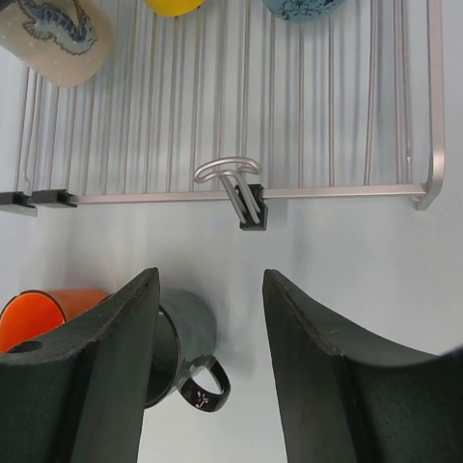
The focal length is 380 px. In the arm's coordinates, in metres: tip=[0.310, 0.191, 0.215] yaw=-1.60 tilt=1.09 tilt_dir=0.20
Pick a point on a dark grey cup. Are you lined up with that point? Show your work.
Dark grey cup: at (186, 328)
Spot straight below the gripper: (305, 284)
Offset right in the picture ≈ -0.082 m
Offset up in the picture ≈ -0.034 m
Picture right, in the arm's axes = (cos(yaw), sin(yaw)) = (cos(-1.60), sin(-1.60)) = (-0.029, -1.000)
Picture up, in the arm's axes = (-sin(yaw), cos(yaw)) = (1.000, -0.029)
Move = offset right * picture right + offset up * picture up = -0.082 * (-0.029, -1.000) + (-0.034) * (1.000, -0.029) = (-0.032, 0.083) m
Target = tip + move = (0.310, 0.191) + (-0.032, 0.083) = (0.278, 0.274) m
Distance to move = sqrt((-0.032)^2 + 0.083^2) = 0.089 m
Lined up (within 0.02 m)? 0.089 >= 0.02, so no
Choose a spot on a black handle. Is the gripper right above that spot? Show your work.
Black handle: at (205, 400)
Spot straight below the gripper: (305, 284)
Offset right in the picture ≈ -0.063 m
Offset up in the picture ≈ -0.085 m
Picture right, in the arm's axes = (cos(yaw), sin(yaw)) = (cos(-1.60), sin(-1.60)) = (-0.029, -1.000)
Picture up, in the arm's axes = (-sin(yaw), cos(yaw)) = (1.000, -0.029)
Move = offset right * picture right + offset up * picture up = -0.063 * (-0.029, -1.000) + (-0.085) * (1.000, -0.029) = (-0.083, 0.065) m
Target = tip + move = (0.310, 0.191) + (-0.083, 0.065) = (0.227, 0.256) m
Distance to move = sqrt((-0.083)^2 + 0.065^2) = 0.105 m
Lined up (within 0.02 m)? 0.105 >= 0.02, so no
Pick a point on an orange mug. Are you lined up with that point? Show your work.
Orange mug: at (34, 313)
Spot straight below the gripper: (305, 284)
Offset right in the picture ≈ -0.251 m
Offset up in the picture ≈ -0.025 m
Picture right, in the arm's axes = (cos(yaw), sin(yaw)) = (cos(-1.60), sin(-1.60)) = (-0.029, -1.000)
Picture up, in the arm's axes = (-sin(yaw), cos(yaw)) = (1.000, -0.029)
Move = offset right * picture right + offset up * picture up = -0.251 * (-0.029, -1.000) + (-0.025) * (1.000, -0.029) = (-0.018, 0.252) m
Target = tip + move = (0.310, 0.191) + (-0.018, 0.252) = (0.292, 0.443) m
Distance to move = sqrt((-0.018)^2 + 0.252^2) = 0.253 m
Lined up (within 0.02 m)? 0.253 >= 0.02, so no
